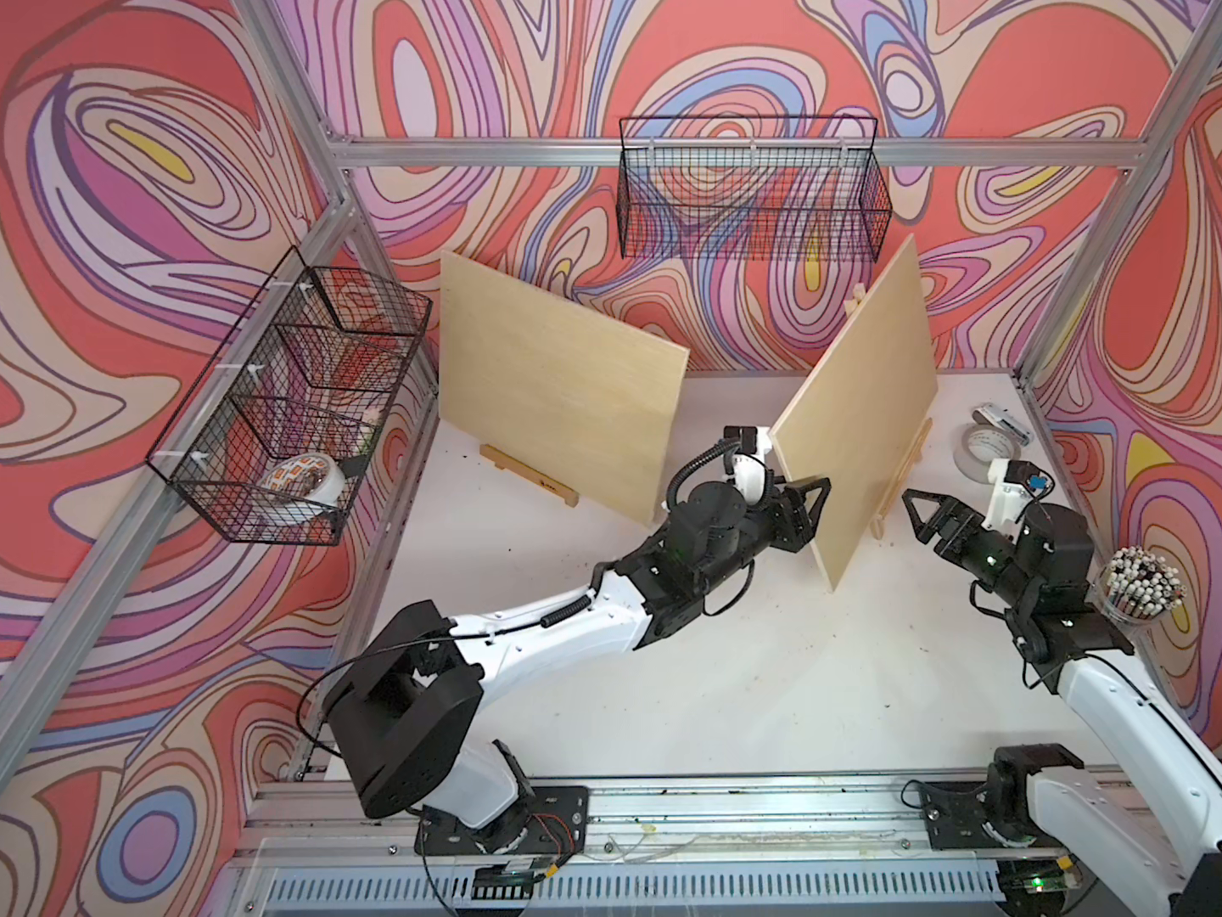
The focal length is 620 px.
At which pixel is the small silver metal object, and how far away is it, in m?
(1000, 418), 1.122 m
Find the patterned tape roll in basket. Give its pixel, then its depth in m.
(321, 479), 0.727 m
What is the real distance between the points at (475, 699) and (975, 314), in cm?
108.2
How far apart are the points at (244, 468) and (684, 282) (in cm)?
70.8
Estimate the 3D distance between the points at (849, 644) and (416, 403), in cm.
91.1
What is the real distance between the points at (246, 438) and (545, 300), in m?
0.39
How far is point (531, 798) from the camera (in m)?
0.66
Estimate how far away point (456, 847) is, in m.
0.73
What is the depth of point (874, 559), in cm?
98.5
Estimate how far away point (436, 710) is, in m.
0.42
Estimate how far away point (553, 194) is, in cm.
98.3
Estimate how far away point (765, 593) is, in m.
0.94
